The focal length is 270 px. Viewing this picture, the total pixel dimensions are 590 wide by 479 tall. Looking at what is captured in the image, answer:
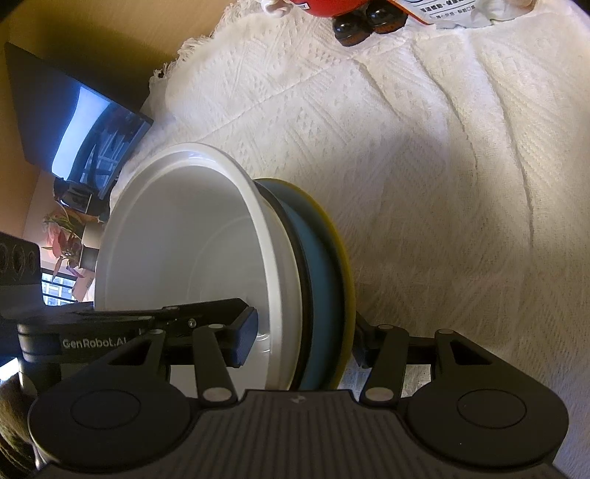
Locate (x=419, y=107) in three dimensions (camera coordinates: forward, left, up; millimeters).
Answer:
(169, -87, 102)

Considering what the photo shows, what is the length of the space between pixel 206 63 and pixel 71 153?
52.9 centimetres

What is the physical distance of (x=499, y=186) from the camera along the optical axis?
0.122 metres

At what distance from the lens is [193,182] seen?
0.431 feet

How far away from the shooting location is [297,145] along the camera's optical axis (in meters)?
0.252

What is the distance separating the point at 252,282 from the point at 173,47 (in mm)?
499

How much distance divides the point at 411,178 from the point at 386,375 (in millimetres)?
137

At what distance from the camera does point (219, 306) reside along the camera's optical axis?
13.4cm

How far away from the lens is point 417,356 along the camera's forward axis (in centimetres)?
8.2

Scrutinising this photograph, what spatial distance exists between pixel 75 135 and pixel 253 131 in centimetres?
52.5

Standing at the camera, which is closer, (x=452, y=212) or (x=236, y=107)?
(x=452, y=212)

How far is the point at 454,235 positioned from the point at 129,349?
0.524 feet

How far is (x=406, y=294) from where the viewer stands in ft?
0.491

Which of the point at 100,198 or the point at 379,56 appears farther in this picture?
the point at 100,198

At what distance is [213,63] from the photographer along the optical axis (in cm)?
34.4

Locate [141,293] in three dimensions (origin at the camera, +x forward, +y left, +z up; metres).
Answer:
(0.140, 0.092, -0.027)

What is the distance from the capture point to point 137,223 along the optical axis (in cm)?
13.4

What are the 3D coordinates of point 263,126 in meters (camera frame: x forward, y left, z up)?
(0.301, 0.042, 0.141)

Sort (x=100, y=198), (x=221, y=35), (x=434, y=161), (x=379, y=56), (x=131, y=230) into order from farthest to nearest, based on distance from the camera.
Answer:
1. (x=100, y=198)
2. (x=221, y=35)
3. (x=379, y=56)
4. (x=434, y=161)
5. (x=131, y=230)

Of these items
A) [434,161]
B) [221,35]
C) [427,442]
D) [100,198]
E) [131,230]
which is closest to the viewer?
[427,442]

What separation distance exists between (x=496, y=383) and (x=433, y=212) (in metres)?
0.116

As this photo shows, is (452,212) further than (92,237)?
No

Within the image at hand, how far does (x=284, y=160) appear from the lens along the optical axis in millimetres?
259
